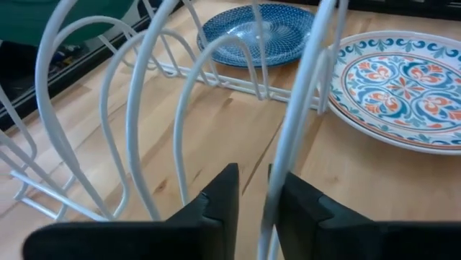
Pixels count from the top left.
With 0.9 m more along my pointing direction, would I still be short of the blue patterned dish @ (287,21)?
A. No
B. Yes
A
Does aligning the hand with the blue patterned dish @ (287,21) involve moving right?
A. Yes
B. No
A
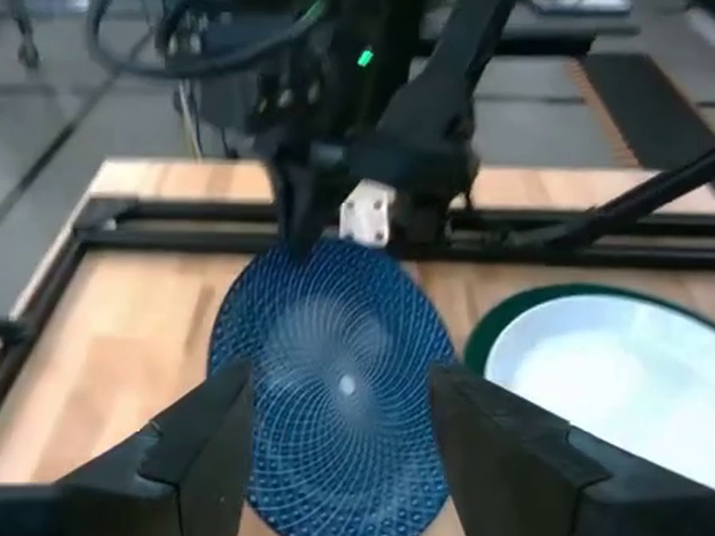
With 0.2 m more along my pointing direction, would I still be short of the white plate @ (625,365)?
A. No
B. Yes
B
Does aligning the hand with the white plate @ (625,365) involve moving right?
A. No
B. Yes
B
